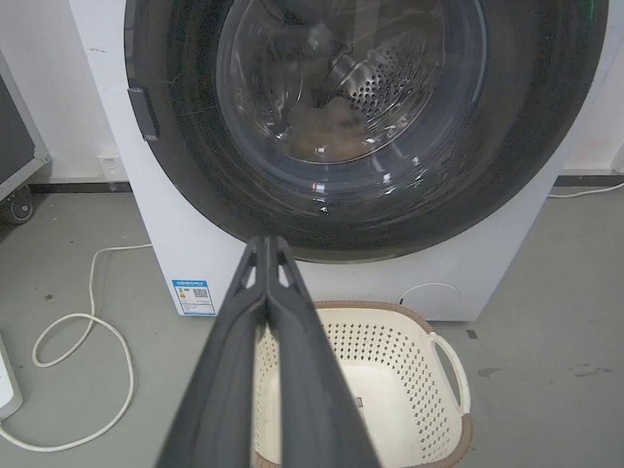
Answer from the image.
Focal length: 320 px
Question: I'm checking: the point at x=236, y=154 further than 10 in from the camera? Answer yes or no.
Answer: Yes

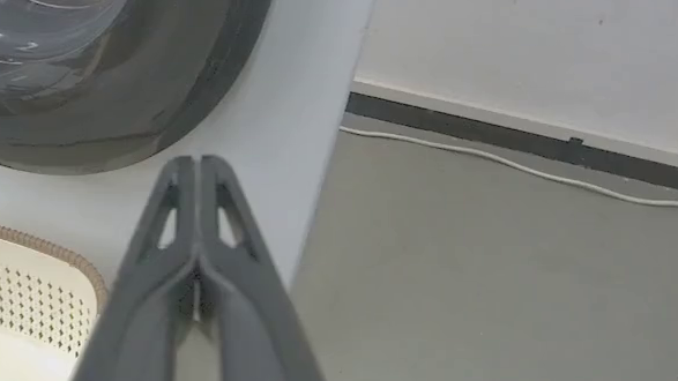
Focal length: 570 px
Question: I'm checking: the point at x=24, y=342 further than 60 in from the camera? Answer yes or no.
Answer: No

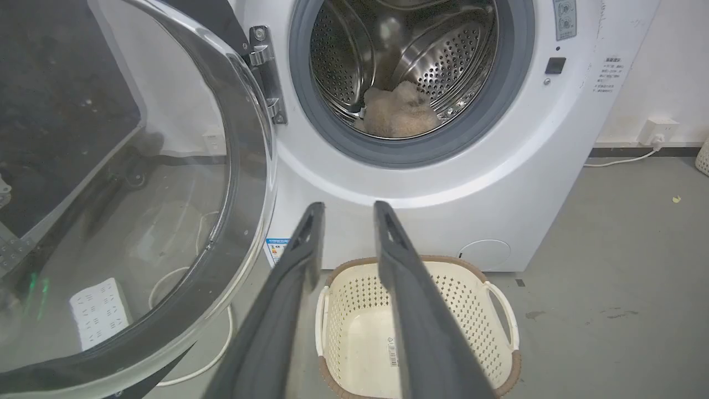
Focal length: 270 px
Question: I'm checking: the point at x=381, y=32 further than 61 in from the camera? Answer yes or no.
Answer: No

